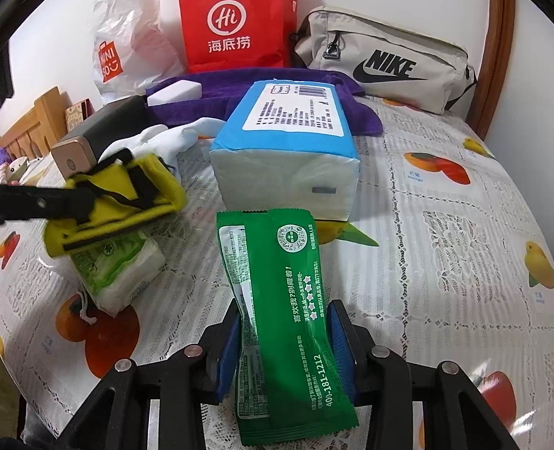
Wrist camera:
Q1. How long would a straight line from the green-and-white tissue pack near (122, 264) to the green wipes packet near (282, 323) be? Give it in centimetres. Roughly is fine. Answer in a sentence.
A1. The distance is about 10 cm.

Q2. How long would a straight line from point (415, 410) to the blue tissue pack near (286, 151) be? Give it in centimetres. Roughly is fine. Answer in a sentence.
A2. The distance is about 15 cm.

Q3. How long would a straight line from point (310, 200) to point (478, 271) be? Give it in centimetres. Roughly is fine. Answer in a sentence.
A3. The distance is about 14 cm.

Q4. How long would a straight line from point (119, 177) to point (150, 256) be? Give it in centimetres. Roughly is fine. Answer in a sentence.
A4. The distance is about 7 cm.

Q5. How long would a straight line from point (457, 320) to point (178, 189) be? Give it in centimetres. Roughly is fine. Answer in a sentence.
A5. The distance is about 20 cm.

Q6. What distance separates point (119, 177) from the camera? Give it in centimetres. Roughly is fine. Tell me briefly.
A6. 14 cm or so.

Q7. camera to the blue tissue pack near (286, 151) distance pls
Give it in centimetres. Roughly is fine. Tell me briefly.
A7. Depth: 13 cm.

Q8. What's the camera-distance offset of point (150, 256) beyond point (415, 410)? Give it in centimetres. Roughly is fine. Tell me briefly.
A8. 5 cm behind.

